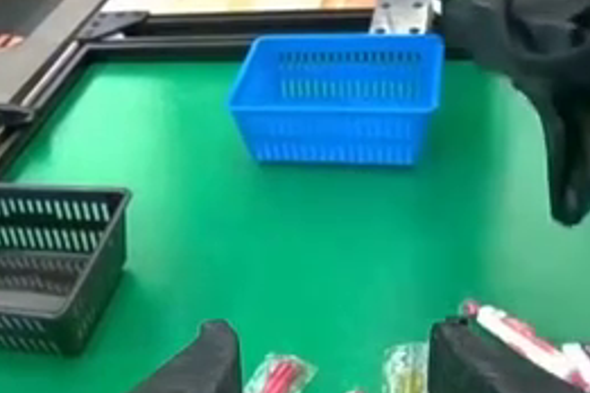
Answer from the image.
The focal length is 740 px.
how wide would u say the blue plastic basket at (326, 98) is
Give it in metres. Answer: 0.159 m
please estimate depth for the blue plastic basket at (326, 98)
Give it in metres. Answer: 0.616 m
